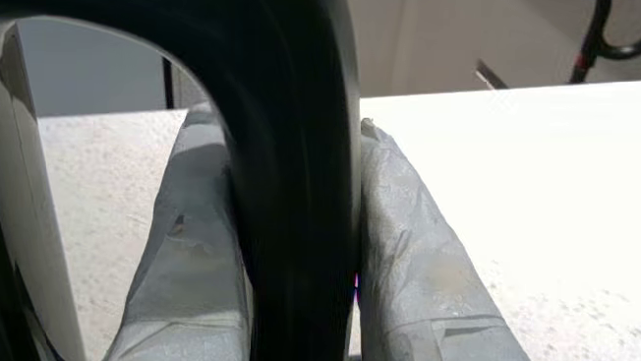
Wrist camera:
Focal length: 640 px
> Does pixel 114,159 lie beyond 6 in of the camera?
Yes
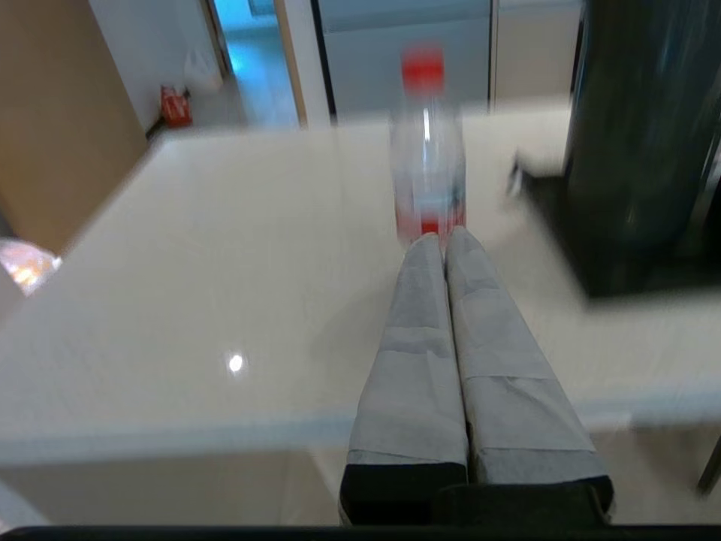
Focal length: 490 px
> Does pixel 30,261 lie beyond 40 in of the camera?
Yes
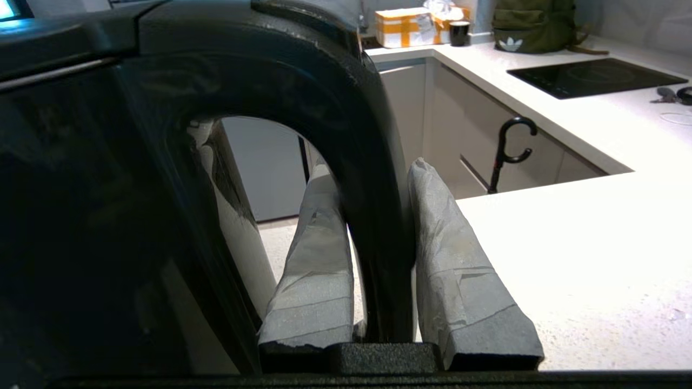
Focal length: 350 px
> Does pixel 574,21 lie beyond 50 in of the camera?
Yes
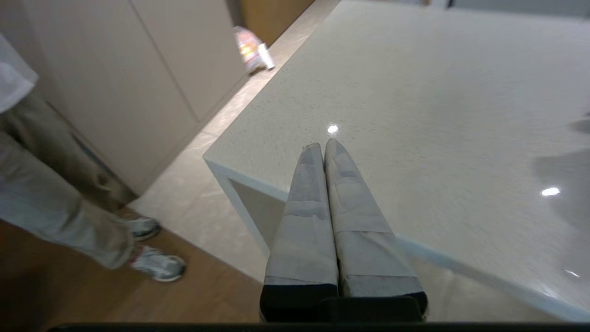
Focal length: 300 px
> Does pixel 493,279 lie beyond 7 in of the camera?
Yes
